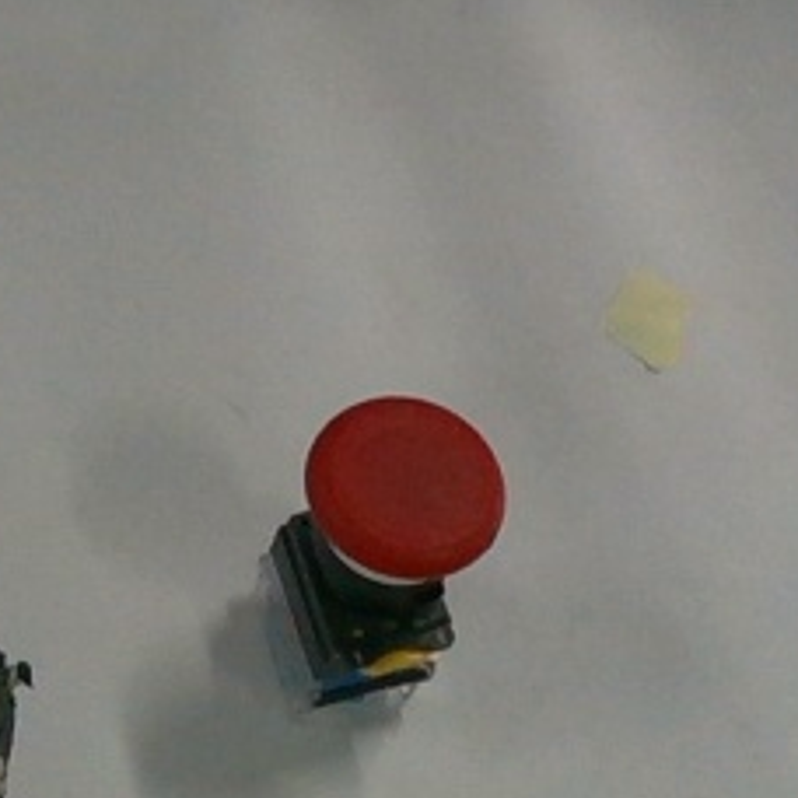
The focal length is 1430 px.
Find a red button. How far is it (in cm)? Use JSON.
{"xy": [400, 481], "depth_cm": 26.3}
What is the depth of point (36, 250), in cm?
36.3
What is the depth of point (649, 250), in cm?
43.5
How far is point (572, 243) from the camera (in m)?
0.427
